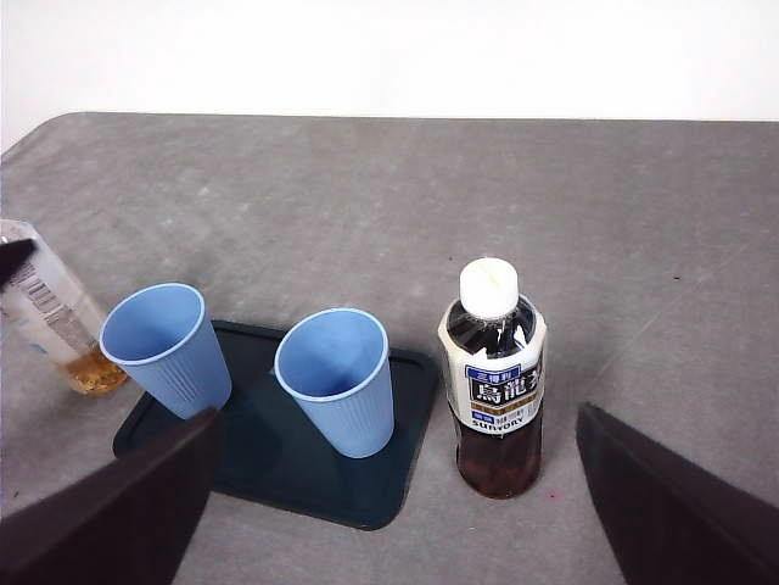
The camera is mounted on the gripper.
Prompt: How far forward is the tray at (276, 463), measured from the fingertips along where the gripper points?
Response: about 26.7 centimetres

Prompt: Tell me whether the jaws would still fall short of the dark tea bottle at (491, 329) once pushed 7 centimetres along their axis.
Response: yes

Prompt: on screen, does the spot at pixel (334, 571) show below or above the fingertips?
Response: below

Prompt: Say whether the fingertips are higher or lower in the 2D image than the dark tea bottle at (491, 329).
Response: lower

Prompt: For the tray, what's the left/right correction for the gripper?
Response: left by 10.1 centimetres

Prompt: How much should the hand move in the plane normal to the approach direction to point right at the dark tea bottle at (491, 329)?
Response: right by 4.9 centimetres; down by 5.5 centimetres

